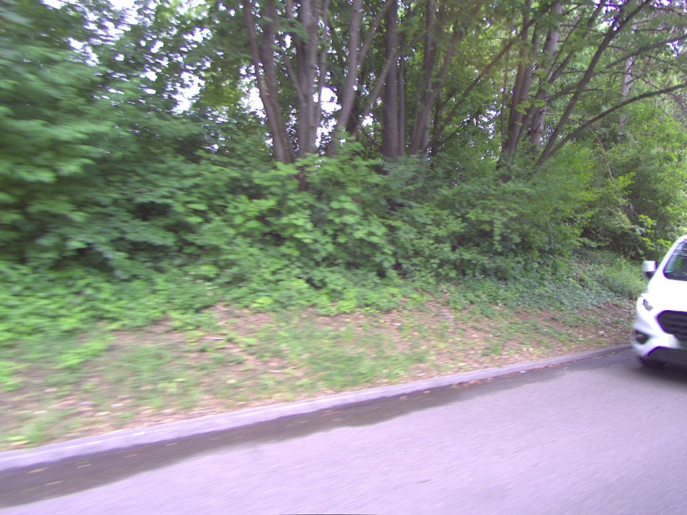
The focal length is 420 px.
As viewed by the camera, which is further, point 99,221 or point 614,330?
point 614,330

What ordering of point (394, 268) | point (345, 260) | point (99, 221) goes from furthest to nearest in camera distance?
point (394, 268) > point (345, 260) > point (99, 221)

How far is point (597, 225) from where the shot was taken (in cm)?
1314

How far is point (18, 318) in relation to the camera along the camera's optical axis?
4104 millimetres

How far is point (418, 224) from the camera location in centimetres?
870

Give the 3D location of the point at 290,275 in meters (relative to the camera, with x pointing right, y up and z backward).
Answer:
(-0.78, -0.26, -6.19)

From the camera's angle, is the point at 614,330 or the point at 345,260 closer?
the point at 345,260

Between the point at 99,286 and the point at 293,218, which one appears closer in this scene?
the point at 99,286

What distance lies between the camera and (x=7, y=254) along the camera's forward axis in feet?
15.0

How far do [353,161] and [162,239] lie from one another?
3252 mm

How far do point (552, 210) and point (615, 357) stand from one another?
5129 mm

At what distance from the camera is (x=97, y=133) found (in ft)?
14.7

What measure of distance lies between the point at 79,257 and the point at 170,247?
1.17 metres

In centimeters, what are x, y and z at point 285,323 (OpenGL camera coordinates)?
(-76, -83, -548)

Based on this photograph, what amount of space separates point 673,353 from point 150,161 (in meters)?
8.21

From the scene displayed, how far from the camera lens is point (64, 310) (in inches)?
174

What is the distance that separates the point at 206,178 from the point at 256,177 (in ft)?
2.56

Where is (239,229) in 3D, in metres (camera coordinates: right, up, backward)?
(-1.57, 0.41, -6.32)

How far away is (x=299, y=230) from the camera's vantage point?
637 cm

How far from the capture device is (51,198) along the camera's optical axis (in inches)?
172

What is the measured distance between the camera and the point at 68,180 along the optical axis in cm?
464

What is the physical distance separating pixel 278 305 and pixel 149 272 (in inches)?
70.0

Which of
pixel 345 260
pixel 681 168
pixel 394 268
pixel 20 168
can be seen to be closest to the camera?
pixel 20 168
